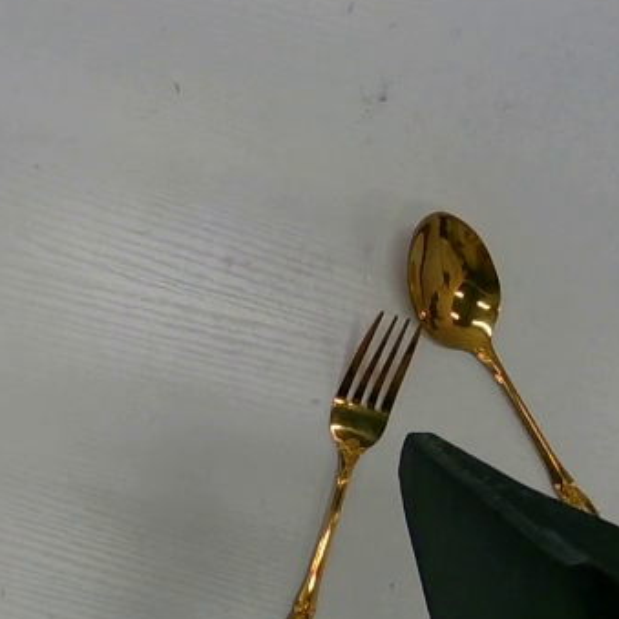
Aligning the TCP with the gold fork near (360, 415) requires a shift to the right.
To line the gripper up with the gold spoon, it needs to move 0.105 m right.
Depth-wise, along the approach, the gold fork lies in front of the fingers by 0.108 m.
